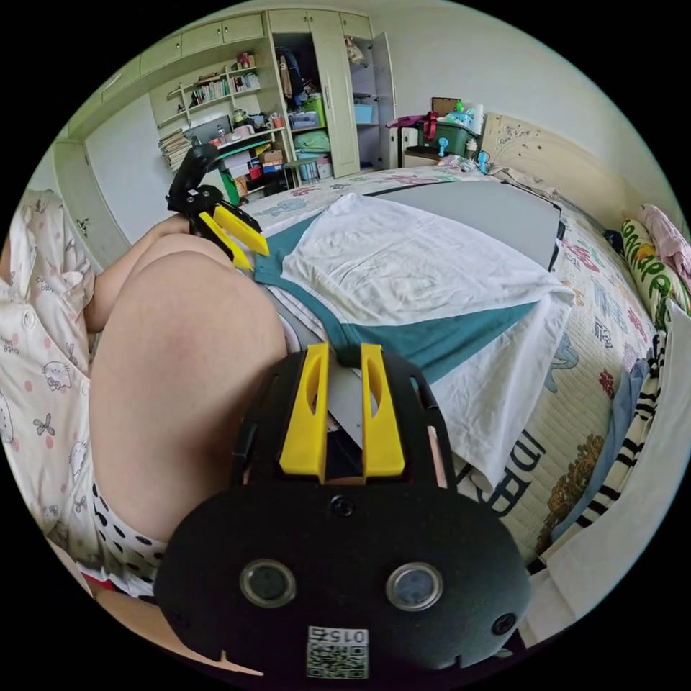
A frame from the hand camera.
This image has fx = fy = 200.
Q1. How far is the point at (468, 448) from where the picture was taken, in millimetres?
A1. 188 mm

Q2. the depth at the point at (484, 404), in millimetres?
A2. 210 mm

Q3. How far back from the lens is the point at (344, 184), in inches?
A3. 36.5 in

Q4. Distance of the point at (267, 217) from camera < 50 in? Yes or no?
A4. yes

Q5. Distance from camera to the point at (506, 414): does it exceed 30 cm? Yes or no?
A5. no

